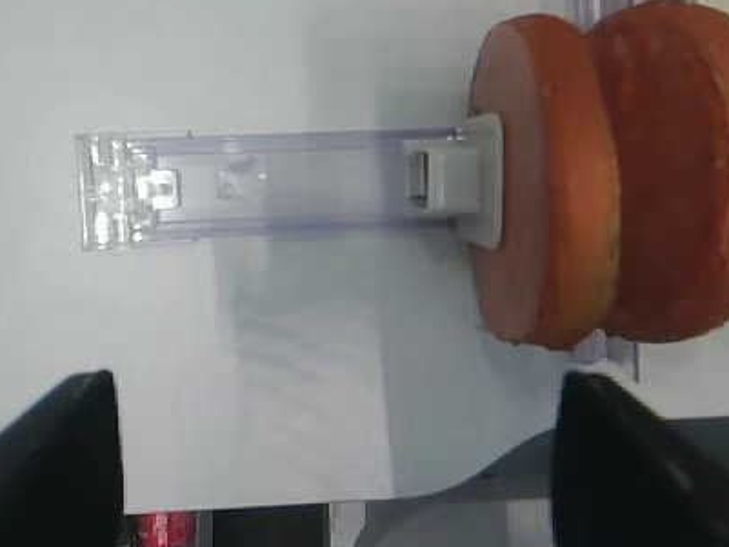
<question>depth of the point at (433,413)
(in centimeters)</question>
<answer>32</answer>
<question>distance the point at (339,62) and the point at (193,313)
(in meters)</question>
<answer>0.10</answer>
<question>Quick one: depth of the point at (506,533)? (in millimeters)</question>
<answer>566</answer>
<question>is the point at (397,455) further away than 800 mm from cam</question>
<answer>no</answer>
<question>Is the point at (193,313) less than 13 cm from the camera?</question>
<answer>no</answer>
